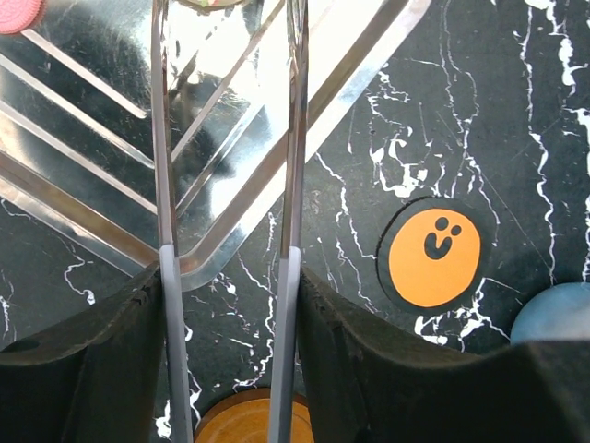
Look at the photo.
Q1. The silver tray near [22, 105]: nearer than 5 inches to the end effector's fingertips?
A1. no

